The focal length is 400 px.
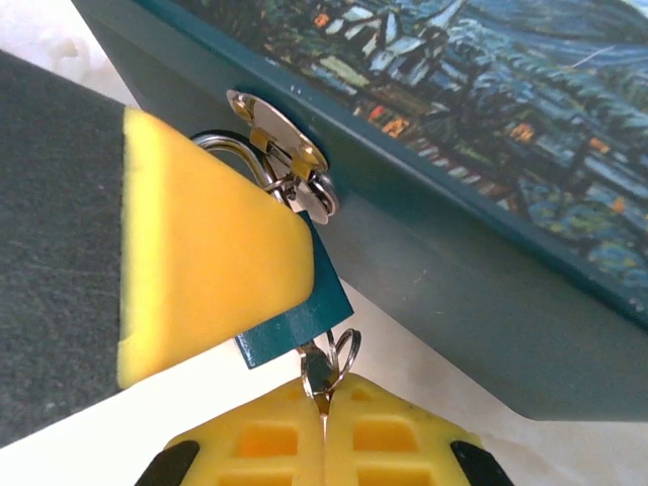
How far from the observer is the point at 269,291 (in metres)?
0.07

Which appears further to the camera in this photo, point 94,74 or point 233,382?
point 94,74

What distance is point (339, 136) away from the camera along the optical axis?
2.48 inches

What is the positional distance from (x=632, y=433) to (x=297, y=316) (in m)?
0.12

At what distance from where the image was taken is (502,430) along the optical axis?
0.13 m

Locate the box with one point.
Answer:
(455, 243)

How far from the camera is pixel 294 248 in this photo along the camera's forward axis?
0.07 meters

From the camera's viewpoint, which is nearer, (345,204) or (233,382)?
(345,204)

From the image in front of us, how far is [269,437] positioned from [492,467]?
37 mm

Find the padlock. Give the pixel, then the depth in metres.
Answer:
(302, 318), 0.075 metres

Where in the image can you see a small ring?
[346, 351]

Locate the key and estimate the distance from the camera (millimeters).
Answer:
(318,375), 82 millimeters

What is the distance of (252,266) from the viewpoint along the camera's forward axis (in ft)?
0.21

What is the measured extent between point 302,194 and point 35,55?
0.20 metres

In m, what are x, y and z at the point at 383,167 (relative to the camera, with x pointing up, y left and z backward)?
(0.012, -0.009, -0.062)

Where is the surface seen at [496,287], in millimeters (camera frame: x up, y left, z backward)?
(-7, -31, -72)

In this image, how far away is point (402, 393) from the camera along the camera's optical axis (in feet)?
0.44

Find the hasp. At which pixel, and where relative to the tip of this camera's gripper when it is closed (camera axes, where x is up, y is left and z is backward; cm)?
(289,152), offset (5.3, 0.7, 1.8)

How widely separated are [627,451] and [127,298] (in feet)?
0.48

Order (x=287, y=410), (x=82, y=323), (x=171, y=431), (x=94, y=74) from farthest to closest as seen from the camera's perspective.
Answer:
(x=94, y=74) → (x=171, y=431) → (x=287, y=410) → (x=82, y=323)

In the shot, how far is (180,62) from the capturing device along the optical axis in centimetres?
8.6

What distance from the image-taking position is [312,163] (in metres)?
0.07
